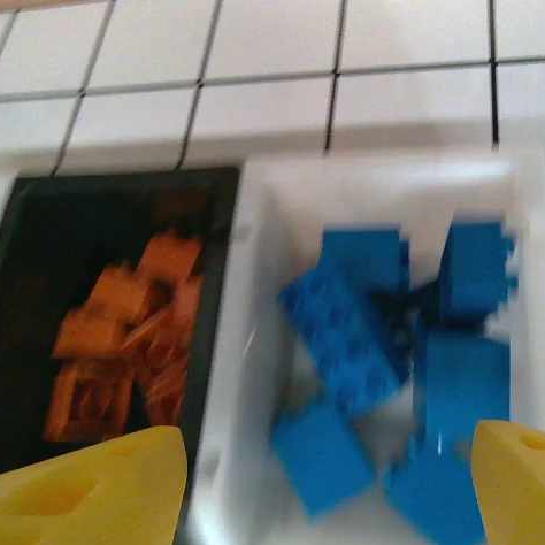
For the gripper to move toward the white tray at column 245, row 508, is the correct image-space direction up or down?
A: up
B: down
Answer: B
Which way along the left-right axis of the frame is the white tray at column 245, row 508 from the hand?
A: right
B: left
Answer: B
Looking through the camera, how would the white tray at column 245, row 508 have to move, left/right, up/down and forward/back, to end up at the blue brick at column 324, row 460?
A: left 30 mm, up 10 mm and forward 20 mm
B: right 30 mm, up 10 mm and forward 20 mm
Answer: B
